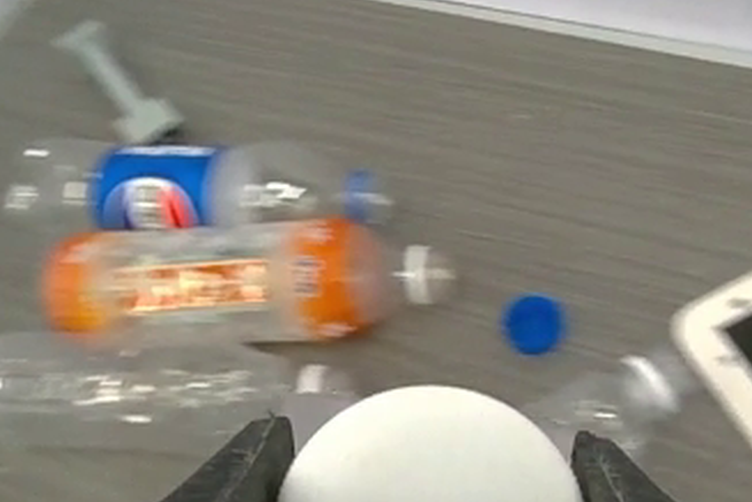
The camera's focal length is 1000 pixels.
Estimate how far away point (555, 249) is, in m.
0.55
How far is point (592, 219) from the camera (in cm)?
55.2
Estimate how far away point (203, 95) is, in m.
0.67
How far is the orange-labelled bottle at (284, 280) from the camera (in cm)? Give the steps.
Actual size ≈ 21.9 cm
Opposite edges: (42, 280), (454, 280)
Apparent size = 454 − 42 = 412 px
Depth = focal length × actual size ÷ apparent size = 1000 × 21.9 ÷ 412 = 53.2 cm
